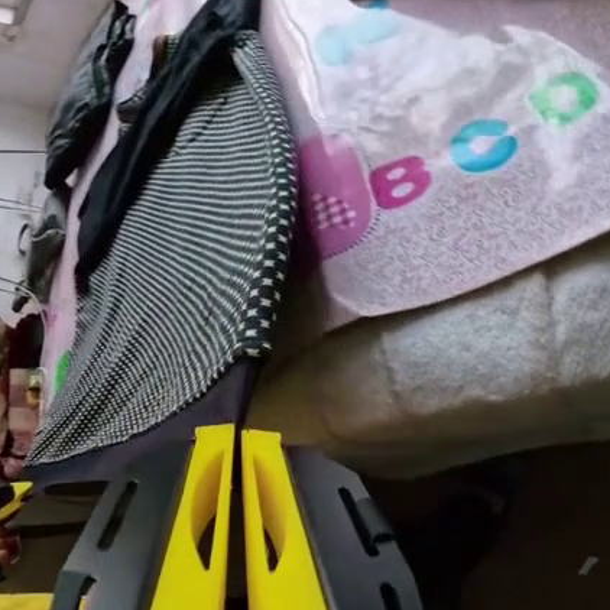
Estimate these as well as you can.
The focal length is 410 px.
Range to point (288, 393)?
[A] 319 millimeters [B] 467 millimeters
A
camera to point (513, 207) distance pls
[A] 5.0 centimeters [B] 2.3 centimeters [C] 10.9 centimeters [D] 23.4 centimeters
D
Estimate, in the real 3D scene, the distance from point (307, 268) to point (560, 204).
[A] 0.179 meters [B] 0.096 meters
A
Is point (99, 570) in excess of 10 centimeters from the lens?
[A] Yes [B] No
B
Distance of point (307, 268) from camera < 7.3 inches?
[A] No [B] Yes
A
